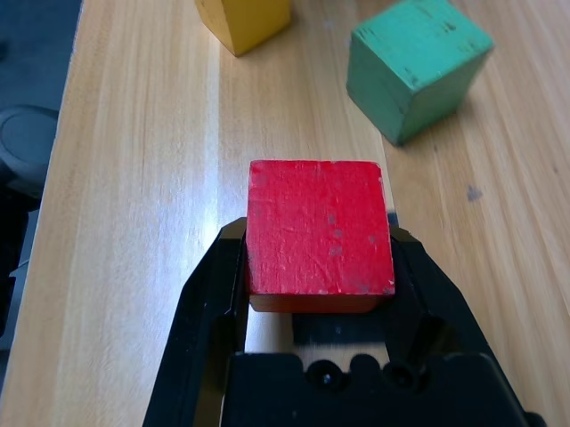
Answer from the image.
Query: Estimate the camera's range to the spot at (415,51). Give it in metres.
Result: 0.147
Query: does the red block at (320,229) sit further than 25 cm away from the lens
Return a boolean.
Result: False
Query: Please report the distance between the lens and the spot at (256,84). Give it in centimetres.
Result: 19.6
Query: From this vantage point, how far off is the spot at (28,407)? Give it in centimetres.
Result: 14.4
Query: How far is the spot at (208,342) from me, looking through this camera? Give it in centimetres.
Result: 7.5
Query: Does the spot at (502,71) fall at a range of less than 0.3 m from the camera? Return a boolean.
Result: True
